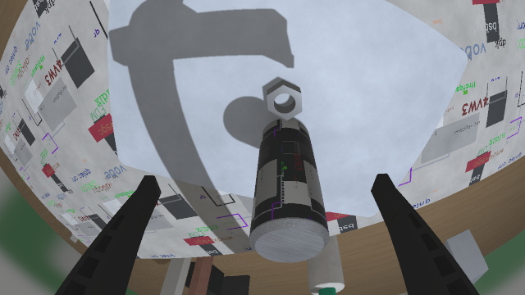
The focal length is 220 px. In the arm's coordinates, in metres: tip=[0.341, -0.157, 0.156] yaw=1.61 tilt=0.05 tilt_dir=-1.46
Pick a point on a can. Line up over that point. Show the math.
Can: at (287, 197)
Spot straight below the gripper: (271, 92)
Gap right in the picture ≈ 0.012 m
Gap up in the picture ≈ -0.032 m
Picture right, in the arm's axes = (cos(yaw), sin(yaw)) = (cos(1.61), sin(1.61)) = (-0.039, 0.999)
Picture up, in the arm's axes = (-sin(yaw), cos(yaw)) = (-0.999, -0.039)
Move = gap right * picture right + gap up * picture up = 0.012 * (-0.039, 0.999) + (-0.032) * (-0.999, -0.039) = (0.032, 0.013) m
Goal = tip + move = (0.341, -0.157) + (0.032, 0.013) = (0.373, -0.144) m
Distance to move = sqrt(0.032^2 + 0.013^2) = 0.035 m
Lined up to begin with (within 0.02 m)? 0.035 >= 0.02, so no
